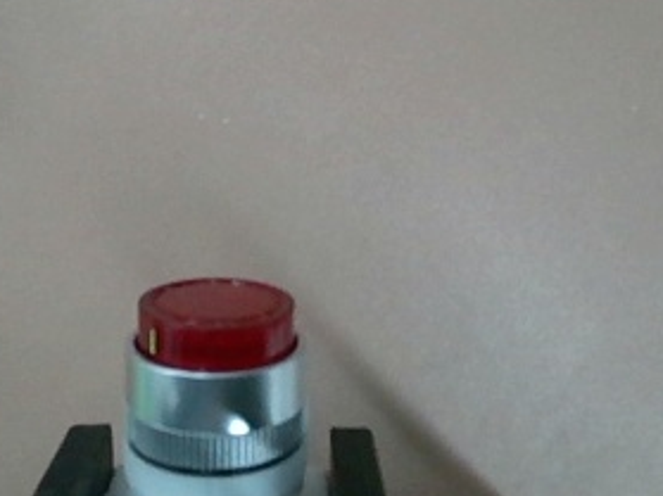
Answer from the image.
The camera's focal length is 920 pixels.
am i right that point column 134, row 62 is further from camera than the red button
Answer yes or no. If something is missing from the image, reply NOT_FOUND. Yes
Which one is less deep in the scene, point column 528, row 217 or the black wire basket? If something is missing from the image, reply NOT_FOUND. NOT_FOUND
